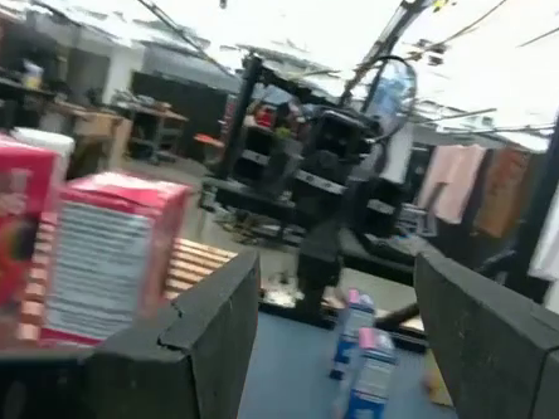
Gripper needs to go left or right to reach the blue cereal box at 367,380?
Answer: right
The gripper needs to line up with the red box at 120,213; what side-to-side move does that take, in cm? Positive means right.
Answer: -8.3
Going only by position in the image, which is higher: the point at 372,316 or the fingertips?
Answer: the fingertips
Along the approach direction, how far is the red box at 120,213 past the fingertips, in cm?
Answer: 5.4
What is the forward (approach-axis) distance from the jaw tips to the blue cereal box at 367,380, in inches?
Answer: 10.6
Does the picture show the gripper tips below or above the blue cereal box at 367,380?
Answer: above
